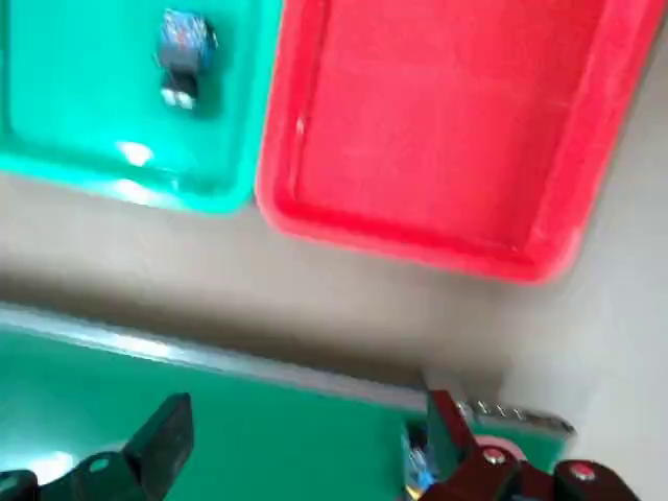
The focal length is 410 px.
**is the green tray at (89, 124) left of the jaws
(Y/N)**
Y.

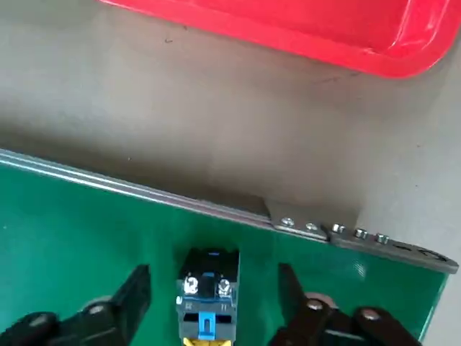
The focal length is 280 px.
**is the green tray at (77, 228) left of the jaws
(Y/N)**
Y.

